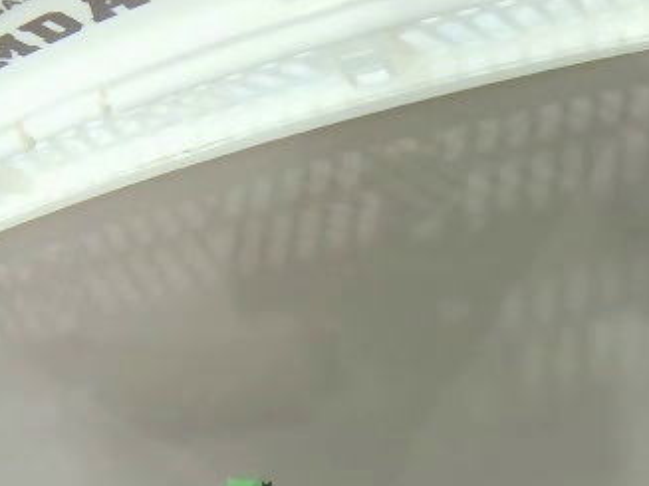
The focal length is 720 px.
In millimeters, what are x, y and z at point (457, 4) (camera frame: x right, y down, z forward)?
(30, -57, 162)

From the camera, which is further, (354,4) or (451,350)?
(451,350)

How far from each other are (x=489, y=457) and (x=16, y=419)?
7.83 inches

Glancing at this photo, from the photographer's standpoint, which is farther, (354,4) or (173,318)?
(173,318)

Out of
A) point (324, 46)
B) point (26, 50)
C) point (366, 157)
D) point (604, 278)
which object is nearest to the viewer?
point (26, 50)

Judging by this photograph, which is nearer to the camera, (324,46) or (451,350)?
(324,46)

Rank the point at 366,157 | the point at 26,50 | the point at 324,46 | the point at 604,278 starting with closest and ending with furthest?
the point at 26,50 → the point at 324,46 → the point at 604,278 → the point at 366,157

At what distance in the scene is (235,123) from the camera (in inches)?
9.71

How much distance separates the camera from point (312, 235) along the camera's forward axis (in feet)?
0.849

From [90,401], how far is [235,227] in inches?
3.72

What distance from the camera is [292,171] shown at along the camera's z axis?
26.2 cm

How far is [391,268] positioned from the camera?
251 millimetres

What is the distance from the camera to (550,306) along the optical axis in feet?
0.778

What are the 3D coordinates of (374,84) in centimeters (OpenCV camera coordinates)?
(1.5, -5.2, 23.3)

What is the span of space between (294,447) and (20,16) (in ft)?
0.584

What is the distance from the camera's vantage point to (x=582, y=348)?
0.766ft

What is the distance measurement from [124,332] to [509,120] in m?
0.166

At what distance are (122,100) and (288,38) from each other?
47 millimetres

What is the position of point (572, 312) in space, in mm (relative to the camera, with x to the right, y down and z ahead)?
(84, 23, 235)

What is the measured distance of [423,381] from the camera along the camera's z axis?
9.71 inches

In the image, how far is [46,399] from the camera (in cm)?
28.5

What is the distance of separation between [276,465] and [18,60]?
0.169 m

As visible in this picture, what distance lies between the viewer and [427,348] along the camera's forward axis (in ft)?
0.810
